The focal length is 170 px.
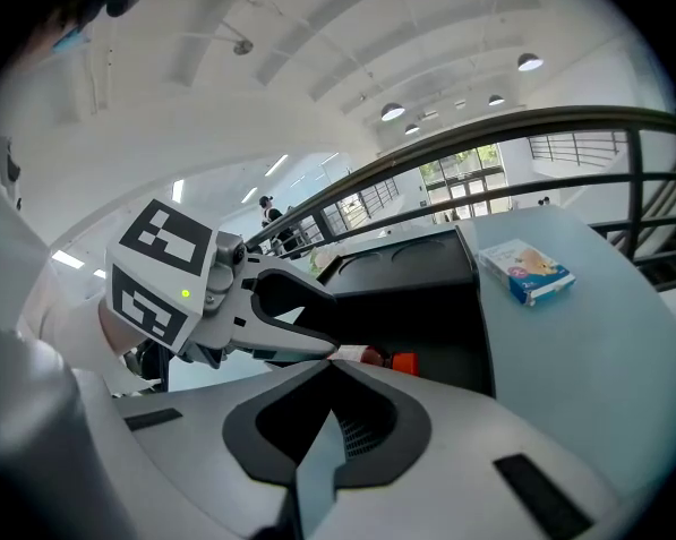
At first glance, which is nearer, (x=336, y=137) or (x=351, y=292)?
(x=351, y=292)

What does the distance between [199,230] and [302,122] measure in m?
3.755

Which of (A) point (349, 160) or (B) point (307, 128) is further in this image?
(A) point (349, 160)

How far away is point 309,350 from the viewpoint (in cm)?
13.1

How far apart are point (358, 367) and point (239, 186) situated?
465.5cm

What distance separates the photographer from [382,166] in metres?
0.537

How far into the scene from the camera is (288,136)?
2.495 metres

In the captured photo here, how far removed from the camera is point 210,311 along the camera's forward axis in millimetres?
99

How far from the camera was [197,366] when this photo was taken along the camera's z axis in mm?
399

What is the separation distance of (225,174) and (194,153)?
1.799 metres

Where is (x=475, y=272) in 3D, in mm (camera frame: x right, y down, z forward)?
(144, 1, 153)

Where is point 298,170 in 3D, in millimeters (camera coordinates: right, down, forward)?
(-1011, -2580, 4018)

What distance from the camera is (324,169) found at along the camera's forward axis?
3924 millimetres

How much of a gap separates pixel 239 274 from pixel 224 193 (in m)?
4.493

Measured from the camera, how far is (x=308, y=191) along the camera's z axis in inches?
165.20

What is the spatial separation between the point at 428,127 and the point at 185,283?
18.594 ft

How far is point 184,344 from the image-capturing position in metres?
0.083

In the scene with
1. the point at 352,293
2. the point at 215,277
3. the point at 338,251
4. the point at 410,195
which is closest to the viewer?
the point at 215,277

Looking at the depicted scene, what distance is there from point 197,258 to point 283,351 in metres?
0.090

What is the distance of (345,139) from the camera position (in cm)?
346.7

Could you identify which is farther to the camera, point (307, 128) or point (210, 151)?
point (307, 128)

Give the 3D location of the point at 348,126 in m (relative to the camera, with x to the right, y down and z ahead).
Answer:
(0.255, -3.446, 3.424)

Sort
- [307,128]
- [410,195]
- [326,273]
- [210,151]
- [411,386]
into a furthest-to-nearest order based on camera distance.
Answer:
[410,195], [307,128], [210,151], [326,273], [411,386]
